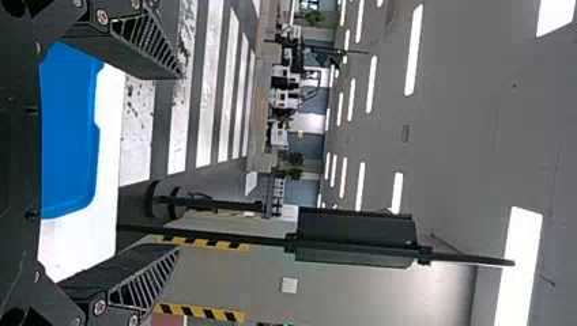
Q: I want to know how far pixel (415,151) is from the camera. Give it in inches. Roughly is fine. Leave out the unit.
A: 156
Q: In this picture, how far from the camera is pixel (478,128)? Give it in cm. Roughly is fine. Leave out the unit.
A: 260
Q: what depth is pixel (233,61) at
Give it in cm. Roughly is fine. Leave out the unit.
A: 458
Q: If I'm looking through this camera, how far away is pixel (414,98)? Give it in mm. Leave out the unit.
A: 4201
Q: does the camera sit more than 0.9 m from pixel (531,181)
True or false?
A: True
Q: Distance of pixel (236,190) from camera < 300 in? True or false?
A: True
